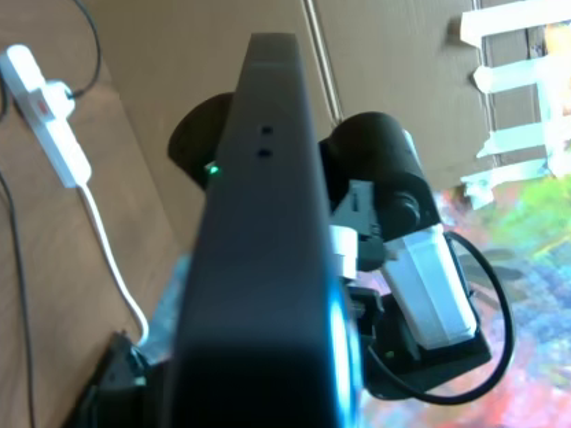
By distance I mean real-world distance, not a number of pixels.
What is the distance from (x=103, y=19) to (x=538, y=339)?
1.296m

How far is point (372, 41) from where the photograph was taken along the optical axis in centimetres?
91.1

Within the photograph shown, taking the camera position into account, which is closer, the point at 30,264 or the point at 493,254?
the point at 30,264

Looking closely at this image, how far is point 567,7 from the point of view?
2.927 ft

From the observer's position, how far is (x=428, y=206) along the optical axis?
306 millimetres

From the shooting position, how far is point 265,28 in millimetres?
901

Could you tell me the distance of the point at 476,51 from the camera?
0.919m

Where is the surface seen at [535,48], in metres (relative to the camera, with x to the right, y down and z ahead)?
(0.495, -0.328, 0.919)

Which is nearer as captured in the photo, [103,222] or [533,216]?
[103,222]

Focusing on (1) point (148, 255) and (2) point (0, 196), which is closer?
(2) point (0, 196)

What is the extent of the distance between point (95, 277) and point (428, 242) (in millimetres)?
522

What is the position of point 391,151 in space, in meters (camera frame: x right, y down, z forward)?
(0.066, -0.039, 0.288)

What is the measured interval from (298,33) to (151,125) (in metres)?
0.369

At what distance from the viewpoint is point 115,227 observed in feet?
2.546

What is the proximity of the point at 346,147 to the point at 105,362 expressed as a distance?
20.51 inches

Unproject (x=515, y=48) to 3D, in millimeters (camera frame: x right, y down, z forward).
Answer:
(454, -329, 918)

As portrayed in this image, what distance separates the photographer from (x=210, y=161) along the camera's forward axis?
0.848 feet

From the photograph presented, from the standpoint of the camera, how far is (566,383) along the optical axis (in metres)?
1.255

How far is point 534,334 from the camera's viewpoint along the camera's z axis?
119.0 cm

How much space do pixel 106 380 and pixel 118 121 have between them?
1.750 ft

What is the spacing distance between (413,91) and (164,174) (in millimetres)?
573

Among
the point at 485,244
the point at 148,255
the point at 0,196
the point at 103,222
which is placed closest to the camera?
the point at 0,196

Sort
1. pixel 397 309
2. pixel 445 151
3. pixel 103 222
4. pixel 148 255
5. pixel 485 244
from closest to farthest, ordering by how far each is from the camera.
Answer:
pixel 397 309
pixel 103 222
pixel 148 255
pixel 445 151
pixel 485 244
